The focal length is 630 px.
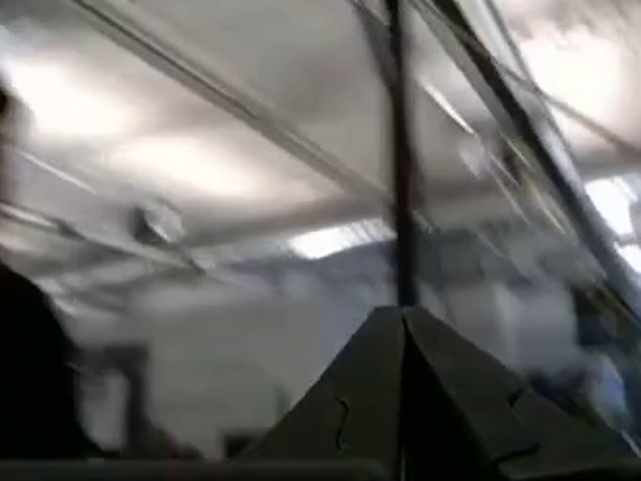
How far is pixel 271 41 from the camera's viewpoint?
2325mm

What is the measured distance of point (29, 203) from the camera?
134.76 inches

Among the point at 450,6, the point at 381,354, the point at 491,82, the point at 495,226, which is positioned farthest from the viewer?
the point at 495,226

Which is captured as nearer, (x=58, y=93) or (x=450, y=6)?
(x=450, y=6)

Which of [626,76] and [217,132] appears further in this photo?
[217,132]

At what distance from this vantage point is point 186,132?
2.878 m

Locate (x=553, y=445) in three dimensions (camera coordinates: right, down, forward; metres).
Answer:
(0.023, 0.020, 0.060)

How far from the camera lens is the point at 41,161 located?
3.064 m

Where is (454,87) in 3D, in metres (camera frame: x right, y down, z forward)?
(0.559, -0.633, 2.567)

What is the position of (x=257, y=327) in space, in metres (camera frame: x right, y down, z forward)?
(-0.407, 0.569, 4.173)

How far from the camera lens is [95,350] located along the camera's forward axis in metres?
4.243

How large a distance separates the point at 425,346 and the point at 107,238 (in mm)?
3920

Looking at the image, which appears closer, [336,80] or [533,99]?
[533,99]

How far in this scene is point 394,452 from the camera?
63 mm

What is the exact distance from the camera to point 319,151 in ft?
9.926

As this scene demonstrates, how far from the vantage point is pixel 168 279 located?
4378mm

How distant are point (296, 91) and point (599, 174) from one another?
1.573m

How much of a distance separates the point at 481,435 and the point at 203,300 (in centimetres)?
431.5

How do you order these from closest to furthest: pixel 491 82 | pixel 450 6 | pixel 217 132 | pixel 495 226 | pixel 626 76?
pixel 450 6 → pixel 491 82 → pixel 626 76 → pixel 217 132 → pixel 495 226

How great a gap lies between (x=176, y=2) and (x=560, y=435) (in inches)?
89.58

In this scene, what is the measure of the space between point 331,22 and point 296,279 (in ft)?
7.506

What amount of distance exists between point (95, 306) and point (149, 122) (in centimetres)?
199.9

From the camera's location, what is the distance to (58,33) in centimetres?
223.9
